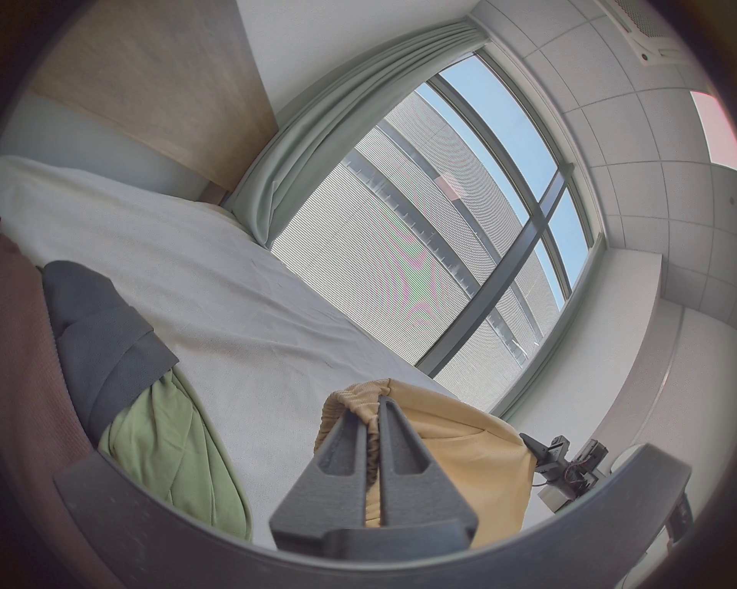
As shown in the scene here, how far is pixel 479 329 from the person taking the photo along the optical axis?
1375 millimetres

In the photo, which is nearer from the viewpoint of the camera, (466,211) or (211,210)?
(211,210)

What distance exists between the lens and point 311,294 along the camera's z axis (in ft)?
2.845

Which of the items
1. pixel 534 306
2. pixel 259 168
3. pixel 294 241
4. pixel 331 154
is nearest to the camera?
pixel 259 168

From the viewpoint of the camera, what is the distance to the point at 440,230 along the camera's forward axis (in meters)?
1.221

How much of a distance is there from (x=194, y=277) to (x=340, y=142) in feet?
2.935

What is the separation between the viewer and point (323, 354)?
45.1cm

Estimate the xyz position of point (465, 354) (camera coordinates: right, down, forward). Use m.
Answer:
(0.743, 0.453, 1.396)

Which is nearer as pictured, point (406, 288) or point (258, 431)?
point (258, 431)

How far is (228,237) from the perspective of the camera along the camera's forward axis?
1.840 ft

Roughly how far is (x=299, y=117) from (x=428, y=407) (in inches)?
43.09

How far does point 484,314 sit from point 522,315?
1.779 ft

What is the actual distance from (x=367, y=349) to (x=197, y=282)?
0.654 metres

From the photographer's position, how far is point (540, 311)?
5.015ft

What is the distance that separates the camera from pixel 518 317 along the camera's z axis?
1.465 m

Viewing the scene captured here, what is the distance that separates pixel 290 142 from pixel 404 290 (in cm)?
101.1

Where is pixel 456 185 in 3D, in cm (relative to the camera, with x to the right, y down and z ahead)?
(59.8, -74.7, 118.0)

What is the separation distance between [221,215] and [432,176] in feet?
3.909

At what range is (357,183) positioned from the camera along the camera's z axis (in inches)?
40.05

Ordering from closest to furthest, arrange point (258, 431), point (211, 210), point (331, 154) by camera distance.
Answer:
point (258, 431), point (211, 210), point (331, 154)

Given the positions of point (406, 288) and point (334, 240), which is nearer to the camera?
point (334, 240)

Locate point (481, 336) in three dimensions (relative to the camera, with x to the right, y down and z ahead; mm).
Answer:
(877, 319, 1397)

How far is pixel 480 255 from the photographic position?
1354 millimetres
